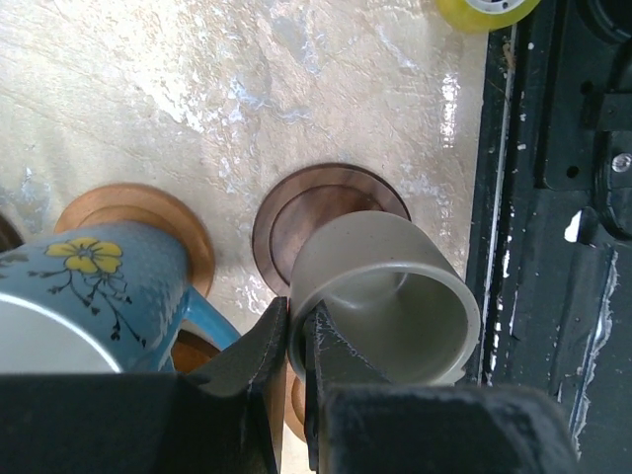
Prompt: Could you estimate how far point (x=204, y=336) is from the camera? Roughly is fine.
Response: 242 millimetres.

Prompt: How far into the scene is point (x=231, y=59), counting from the camera? Roughly is fine.
Response: 187 millimetres.

Prompt: Verify: point (x=119, y=265) has smaller depth from the camera than point (x=432, y=167).
Response: Yes.

Prompt: How far from the camera would you say point (x=388, y=244) is? Roughly is fine.
Response: 124 millimetres.

Prompt: Could you estimate how far point (x=178, y=99) is from the camera? Roughly is fine.
Response: 193 millimetres.

Prompt: depth of point (x=470, y=82)
Roughly is fine.
Response: 191 millimetres.

Prompt: I want to know how far point (x=204, y=336) is from point (x=119, y=265). Roughly is fine.
Response: 110 millimetres.

